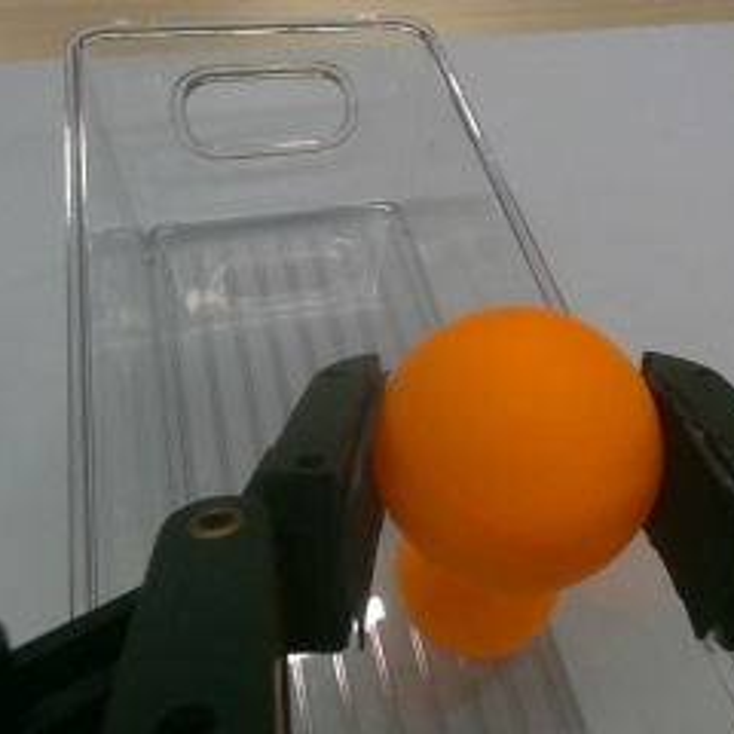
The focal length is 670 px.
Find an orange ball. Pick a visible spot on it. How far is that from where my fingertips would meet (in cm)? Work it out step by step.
Where the fingertips would meet: pixel (503, 411), depth ≈ 11.4 cm
Orange ball: pixel (475, 619), depth ≈ 14.2 cm
Forward = object depth - fingertip depth = 14.2 - 11.4 = 2.8 cm
Right of the fingertips ≈ -0.3 cm
Down from the fingertips ≈ 4.6 cm
Straight-line distance = √(forward² + right² + down²) = √(2.8² + (-0.3)² + 4.6²) = 5.4 cm
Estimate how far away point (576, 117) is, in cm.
30.4
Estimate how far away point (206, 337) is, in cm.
21.6
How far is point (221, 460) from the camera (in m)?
0.195
